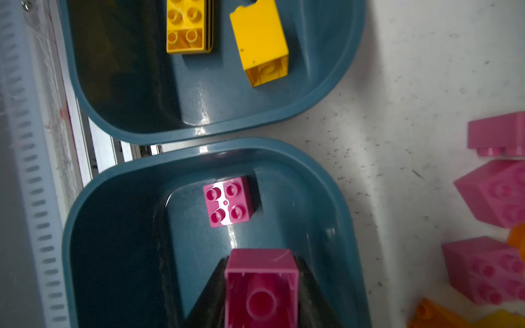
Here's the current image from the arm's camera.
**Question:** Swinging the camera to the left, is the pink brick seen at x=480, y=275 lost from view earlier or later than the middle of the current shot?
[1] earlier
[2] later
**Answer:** 1

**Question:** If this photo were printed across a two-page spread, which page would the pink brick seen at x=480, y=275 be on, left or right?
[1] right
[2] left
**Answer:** 1

